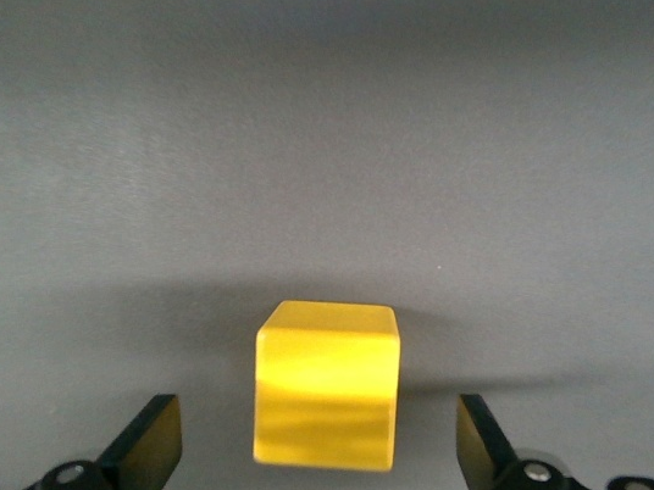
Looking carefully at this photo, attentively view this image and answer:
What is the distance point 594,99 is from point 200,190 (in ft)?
0.574

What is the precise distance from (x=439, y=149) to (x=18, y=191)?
0.627 ft

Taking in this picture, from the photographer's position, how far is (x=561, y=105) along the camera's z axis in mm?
198

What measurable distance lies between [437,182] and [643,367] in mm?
123

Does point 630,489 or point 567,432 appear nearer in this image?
point 630,489

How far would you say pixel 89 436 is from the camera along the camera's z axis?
0.225 m

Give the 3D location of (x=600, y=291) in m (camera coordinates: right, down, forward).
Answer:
(0.120, 0.021, 0.202)

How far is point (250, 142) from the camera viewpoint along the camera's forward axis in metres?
0.208

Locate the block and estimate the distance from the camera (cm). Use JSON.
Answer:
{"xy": [326, 383], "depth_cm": 15.6}

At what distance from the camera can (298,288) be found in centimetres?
21.2

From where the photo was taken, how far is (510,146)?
201 mm

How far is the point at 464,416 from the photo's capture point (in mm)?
136

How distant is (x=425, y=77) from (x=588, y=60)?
2.73 inches

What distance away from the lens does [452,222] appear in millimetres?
205

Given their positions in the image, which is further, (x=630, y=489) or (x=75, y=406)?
(x=75, y=406)

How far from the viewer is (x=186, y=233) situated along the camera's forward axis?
214mm

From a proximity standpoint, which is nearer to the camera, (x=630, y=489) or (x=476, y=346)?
(x=630, y=489)

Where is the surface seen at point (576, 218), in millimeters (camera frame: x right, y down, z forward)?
(108, -11, 201)
